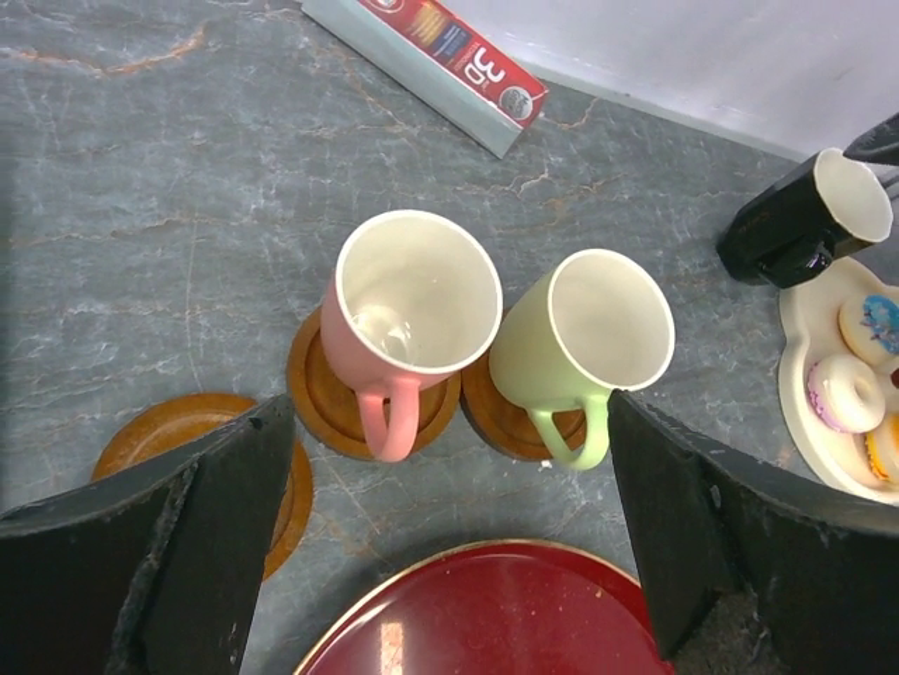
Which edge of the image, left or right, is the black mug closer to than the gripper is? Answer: right
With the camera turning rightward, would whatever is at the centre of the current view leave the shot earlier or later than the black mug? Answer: earlier
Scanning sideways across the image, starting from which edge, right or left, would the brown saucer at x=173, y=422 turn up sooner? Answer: left
